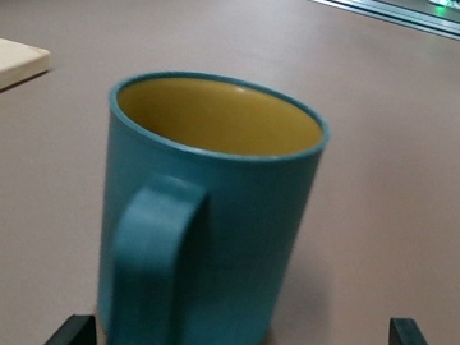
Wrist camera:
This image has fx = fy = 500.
How far off are the gripper fingertips from the cup at (x=214, y=156) in centimetres? Round it. -> 6
What's the depth of the handle at (x=153, y=226) in this frame in centimetres? Round it. -> 14
sideways + vertical offset from gripper axis to the handle at (x=153, y=226)
Measure in centimetres. Round it. Count left and up as positive. -> (2, 4)
